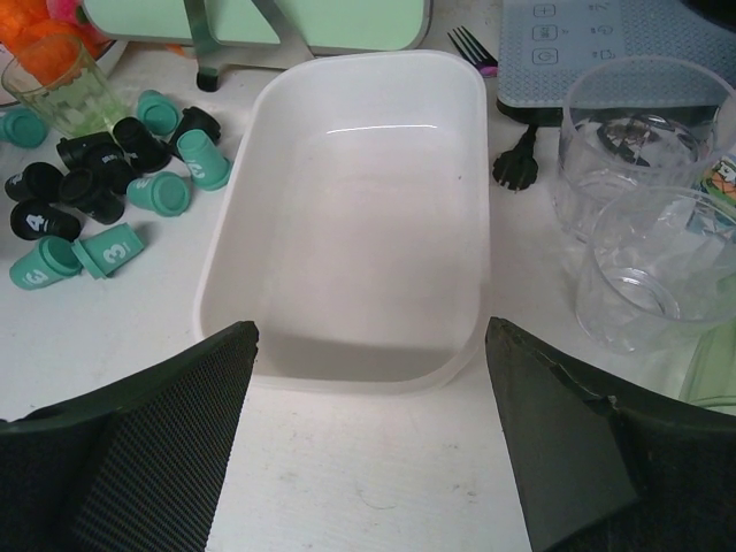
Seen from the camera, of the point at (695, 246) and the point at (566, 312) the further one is the point at (566, 312).
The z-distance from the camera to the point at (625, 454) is 6.6 centimetres.
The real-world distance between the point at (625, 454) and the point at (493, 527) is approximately 19.4 centimetres.
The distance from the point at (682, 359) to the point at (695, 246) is 6.3 centimetres.
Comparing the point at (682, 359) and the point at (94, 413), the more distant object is the point at (682, 359).
